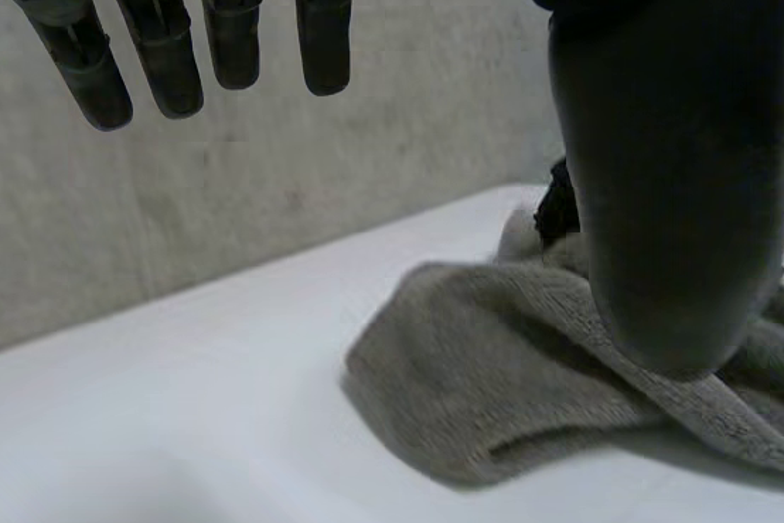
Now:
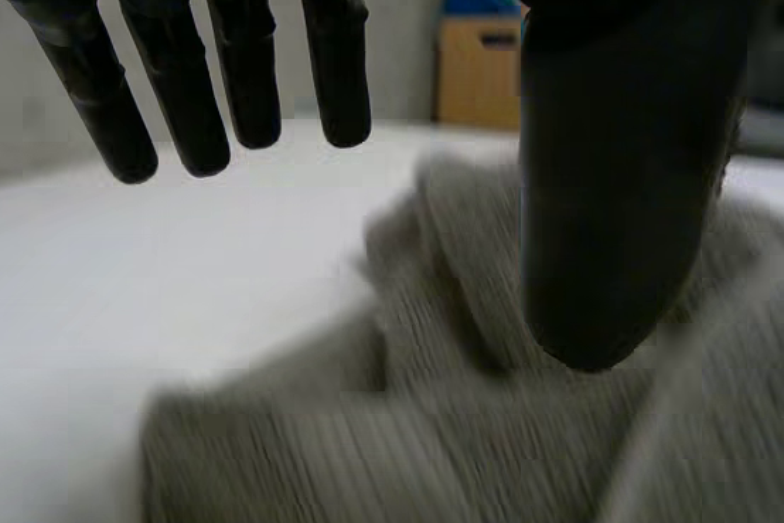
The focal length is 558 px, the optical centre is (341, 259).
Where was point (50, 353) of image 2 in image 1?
[349, 418]
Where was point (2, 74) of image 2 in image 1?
[274, 171]
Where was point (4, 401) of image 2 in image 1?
[324, 458]
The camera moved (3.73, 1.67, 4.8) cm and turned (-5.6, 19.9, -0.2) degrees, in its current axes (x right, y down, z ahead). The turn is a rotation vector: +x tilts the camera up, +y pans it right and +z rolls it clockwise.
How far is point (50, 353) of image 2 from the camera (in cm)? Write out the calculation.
Match in image 1: (349, 418)
Lens distortion: small
Without the rotation = (349, 418) rotated by (5.6, -19.9, 0.2) degrees = (150, 367)
Disparity in x = 150 − 50 = 100 px
Pixels from centre = 150 − 341 = -191 px
Depth = (focal length × move right − pixels from centre × move ahead) / disparity = (558 × 3.73 − (-191) × 4.8) / 100 = (2081.34 − (-916.8)) / 100 = 2998.14 / 100 = 30.0 cm
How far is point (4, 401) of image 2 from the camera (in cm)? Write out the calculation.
Match in image 1: (324, 458)
Lens distortion: small
Without the rotation = (324, 458) rotated by (5.6, -19.9, 0.2) degrees = (123, 410)
Disparity in x = 123 − 4 = 119 px
Pixels from centre = 123 − 341 = -218 px
Depth = (focal length × move right − pixels from centre × move ahead) / disparity = (558 × 3.73 − (-218) × 4.8) / 119 = (2081.34 − (-1046.4)) / 119 = 3127.74 / 119 = 26.3 cm
